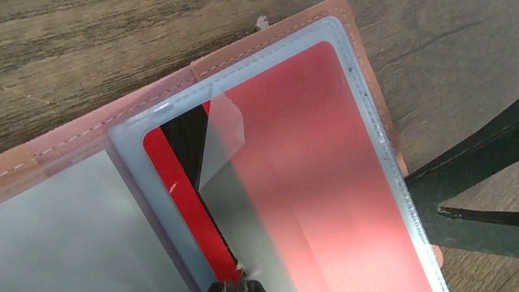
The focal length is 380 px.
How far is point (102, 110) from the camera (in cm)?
8.8
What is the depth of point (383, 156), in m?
0.102
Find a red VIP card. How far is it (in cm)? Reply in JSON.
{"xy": [269, 168], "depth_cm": 9.3}
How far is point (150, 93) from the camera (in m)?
0.092
